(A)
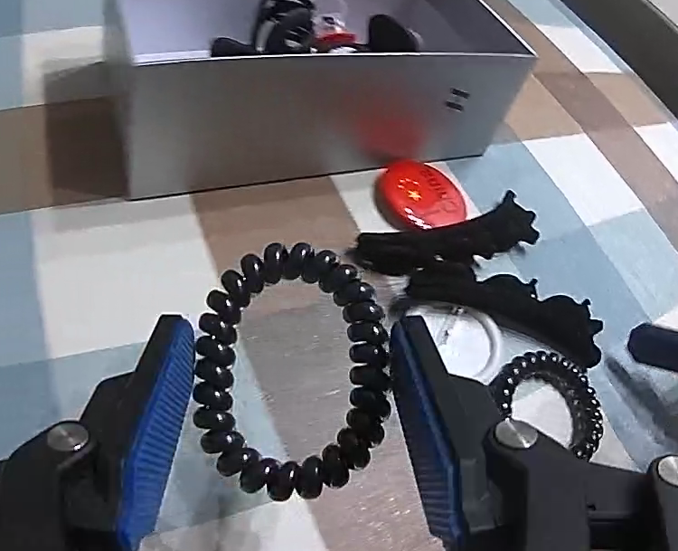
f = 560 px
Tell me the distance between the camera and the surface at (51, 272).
The surface at (51, 272) has a depth from the camera of 17.6 cm.
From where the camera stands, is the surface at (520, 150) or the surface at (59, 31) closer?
Between the surface at (520, 150) and the surface at (59, 31), the one that comes first in depth is the surface at (59, 31).
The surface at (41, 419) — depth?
The surface at (41, 419) is at a depth of 14.9 cm.
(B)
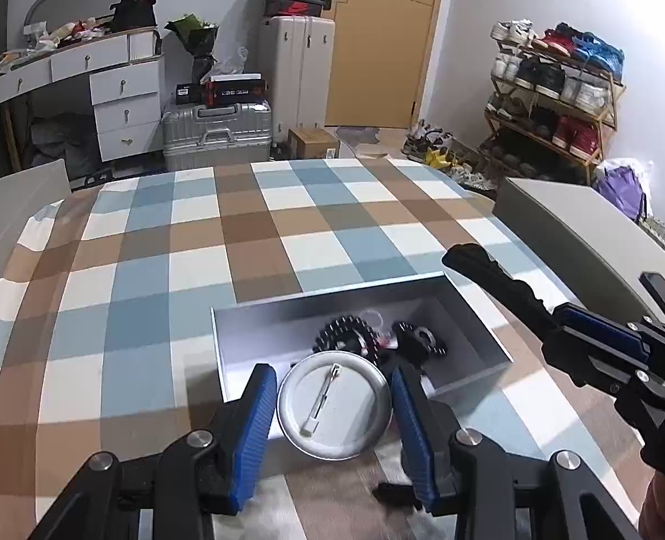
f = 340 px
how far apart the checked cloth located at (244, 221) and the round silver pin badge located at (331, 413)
distance from the checked cloth located at (244, 221) to the round silver pin badge located at (331, 413) is roughly 33.1 cm
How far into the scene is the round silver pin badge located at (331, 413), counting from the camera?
From the viewpoint of this photo, the round silver pin badge located at (331, 413) is 11.1 cm away.
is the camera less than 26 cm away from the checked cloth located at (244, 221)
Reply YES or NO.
NO
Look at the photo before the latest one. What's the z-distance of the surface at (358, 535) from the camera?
Measured from the camera, the surface at (358, 535) is 15.8 cm away.
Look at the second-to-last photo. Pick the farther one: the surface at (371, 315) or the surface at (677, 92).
Of the pair the surface at (371, 315) and the surface at (677, 92), the one farther out is the surface at (677, 92).
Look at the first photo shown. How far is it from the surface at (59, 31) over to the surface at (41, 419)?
The surface at (59, 31) and the surface at (41, 419) sit about 20.8 cm from each other.
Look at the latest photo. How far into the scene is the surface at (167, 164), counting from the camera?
Relative to the camera, the surface at (167, 164) sits at a depth of 129.4 cm.
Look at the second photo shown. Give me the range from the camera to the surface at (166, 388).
The surface at (166, 388) has a depth from the camera of 22.3 cm.
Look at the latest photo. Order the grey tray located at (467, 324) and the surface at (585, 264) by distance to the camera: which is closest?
The nearer to the camera, of the grey tray located at (467, 324) and the surface at (585, 264), is the grey tray located at (467, 324).
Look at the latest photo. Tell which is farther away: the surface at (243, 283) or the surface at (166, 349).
From the camera's viewpoint, the farther of the surface at (243, 283) and the surface at (166, 349) is the surface at (243, 283).
